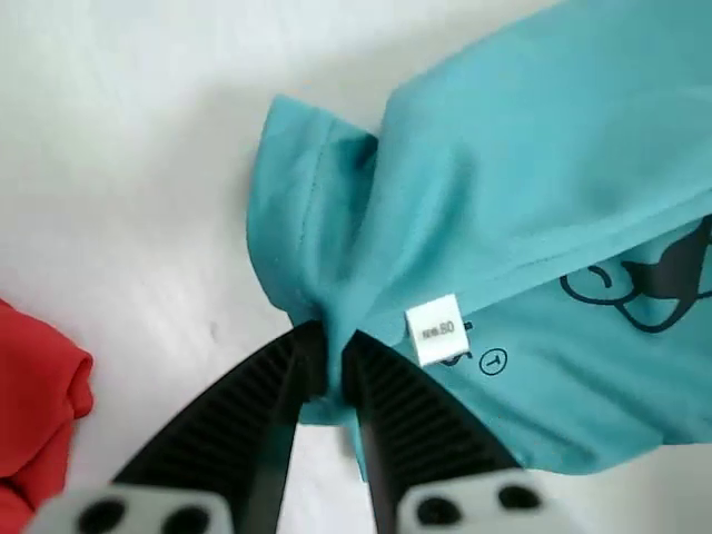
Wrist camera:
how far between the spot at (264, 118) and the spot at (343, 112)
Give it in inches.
Roughly 1.2 inches.

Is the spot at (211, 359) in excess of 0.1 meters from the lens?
Yes.

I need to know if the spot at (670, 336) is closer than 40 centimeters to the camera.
Yes.

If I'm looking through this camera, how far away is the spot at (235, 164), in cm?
Roughly 20.3 centimeters.

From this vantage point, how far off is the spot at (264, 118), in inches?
Roughly 7.8 inches.

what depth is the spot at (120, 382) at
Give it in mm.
Roughly 229 millimeters.

